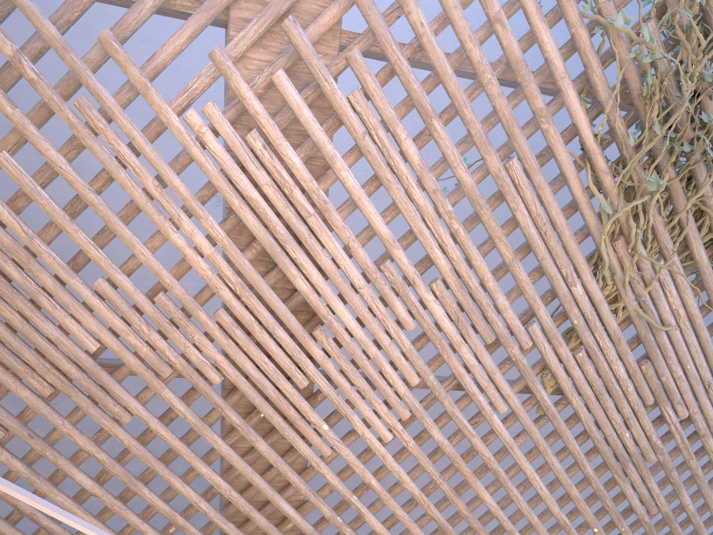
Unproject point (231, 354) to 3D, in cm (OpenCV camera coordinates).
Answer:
(-31, 21, 151)

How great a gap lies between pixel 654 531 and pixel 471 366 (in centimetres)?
100

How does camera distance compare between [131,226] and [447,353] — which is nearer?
[447,353]

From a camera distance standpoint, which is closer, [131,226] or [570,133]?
[570,133]

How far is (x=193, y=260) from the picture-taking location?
1474 mm

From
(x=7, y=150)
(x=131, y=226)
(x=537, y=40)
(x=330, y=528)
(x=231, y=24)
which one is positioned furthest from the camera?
(x=330, y=528)

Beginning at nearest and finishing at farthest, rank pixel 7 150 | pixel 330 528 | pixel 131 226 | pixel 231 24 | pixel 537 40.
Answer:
pixel 7 150, pixel 231 24, pixel 537 40, pixel 131 226, pixel 330 528

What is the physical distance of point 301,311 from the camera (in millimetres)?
1637

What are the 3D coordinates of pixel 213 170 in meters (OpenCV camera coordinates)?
(-0.31, -0.20, 1.48)

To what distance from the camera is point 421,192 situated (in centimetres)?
160

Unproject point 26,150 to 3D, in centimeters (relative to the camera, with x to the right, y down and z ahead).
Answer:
(-140, -45, 287)

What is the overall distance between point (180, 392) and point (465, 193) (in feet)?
6.41

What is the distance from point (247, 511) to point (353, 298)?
0.64 m

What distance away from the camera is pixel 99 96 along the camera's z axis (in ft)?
4.64

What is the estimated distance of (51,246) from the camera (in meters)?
2.90

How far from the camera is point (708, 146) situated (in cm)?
173

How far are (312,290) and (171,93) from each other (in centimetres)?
171

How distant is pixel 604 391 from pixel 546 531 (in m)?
0.49

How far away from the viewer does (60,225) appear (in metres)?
1.40

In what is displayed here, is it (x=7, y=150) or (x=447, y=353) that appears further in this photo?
(x=447, y=353)

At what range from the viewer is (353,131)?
1.55 meters

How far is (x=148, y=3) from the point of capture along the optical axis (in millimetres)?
1488

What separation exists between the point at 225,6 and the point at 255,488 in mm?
1109
